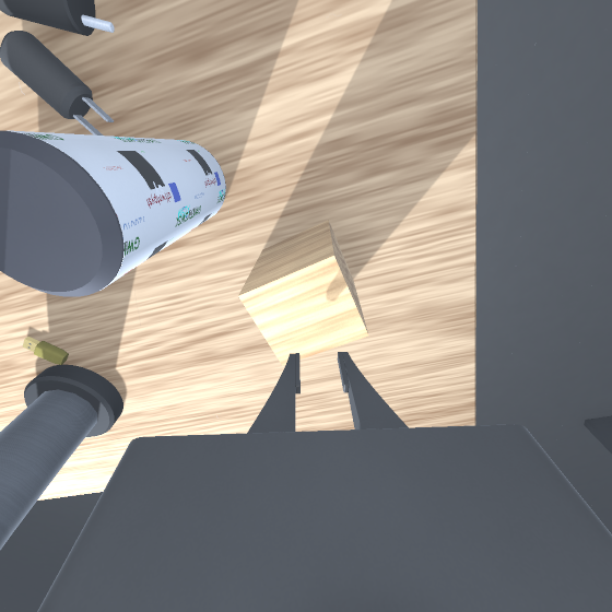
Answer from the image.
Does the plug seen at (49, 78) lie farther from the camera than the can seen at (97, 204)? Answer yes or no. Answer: Yes.
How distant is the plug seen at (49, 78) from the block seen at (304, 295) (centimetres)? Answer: 19.1 cm.
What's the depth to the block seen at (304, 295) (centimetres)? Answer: 15.7 cm.
